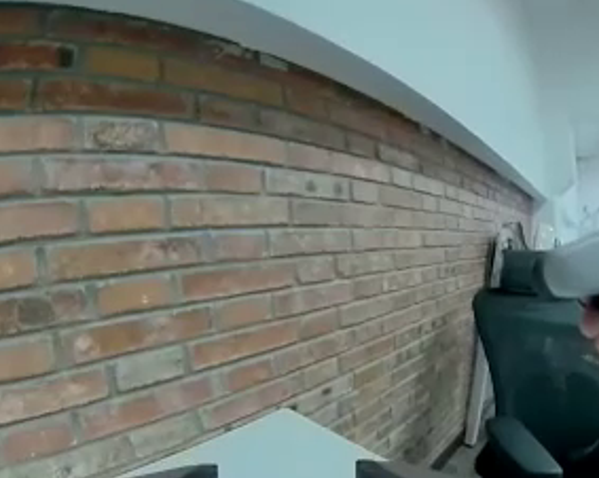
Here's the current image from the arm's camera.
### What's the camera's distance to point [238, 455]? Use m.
About 0.41 m

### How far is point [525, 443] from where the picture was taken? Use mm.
About 422 mm

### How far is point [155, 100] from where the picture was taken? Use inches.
About 18 in

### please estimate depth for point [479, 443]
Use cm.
About 128 cm

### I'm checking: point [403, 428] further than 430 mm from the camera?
Yes

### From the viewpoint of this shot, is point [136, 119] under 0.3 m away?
No

